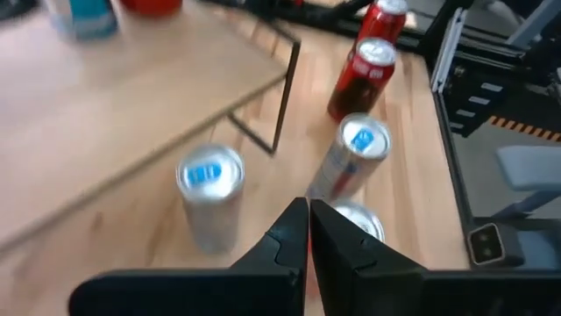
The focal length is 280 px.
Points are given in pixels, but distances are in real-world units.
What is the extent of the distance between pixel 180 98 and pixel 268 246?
20.0 cm

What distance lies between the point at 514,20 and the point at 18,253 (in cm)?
387.6

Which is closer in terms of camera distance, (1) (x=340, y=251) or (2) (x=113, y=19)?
(1) (x=340, y=251)

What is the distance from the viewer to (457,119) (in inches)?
28.00

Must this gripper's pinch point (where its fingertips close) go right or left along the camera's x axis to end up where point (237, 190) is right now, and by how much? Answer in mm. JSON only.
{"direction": "left", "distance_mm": 45}

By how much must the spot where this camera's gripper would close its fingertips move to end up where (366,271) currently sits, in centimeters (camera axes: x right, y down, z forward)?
(0.7, 0.3, -5.3)

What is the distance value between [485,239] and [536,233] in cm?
42.1

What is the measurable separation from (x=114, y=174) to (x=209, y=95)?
0.322 feet

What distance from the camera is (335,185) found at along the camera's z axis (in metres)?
0.301

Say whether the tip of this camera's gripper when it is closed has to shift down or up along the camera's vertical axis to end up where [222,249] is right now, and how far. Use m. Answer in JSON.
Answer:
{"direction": "down", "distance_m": 0.076}

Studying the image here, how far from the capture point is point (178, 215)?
1.079 ft

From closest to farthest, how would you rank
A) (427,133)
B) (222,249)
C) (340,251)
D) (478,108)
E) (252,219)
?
(340,251) < (222,249) < (252,219) < (427,133) < (478,108)

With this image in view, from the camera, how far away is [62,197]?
175 millimetres

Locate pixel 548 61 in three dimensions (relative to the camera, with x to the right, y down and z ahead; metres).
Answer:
(0.551, -0.207, 0.585)

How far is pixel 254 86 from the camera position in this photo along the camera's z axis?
0.258 metres

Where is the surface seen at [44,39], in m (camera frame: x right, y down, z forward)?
(-0.209, -0.105, 0.246)

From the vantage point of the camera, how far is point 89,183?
0.183 meters

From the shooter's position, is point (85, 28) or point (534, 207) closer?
point (85, 28)

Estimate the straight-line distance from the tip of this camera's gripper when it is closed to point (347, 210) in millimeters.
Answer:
131

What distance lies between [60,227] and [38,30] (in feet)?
0.640

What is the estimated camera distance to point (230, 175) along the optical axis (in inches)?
8.61

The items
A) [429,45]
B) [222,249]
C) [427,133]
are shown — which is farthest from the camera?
[429,45]

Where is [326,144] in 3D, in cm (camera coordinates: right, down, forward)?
(6.5, -2.4, 42.4)

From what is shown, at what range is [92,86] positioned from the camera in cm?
22.7

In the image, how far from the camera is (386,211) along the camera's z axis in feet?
1.239

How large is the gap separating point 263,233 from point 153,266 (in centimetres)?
12.2

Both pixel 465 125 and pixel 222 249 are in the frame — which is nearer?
pixel 222 249
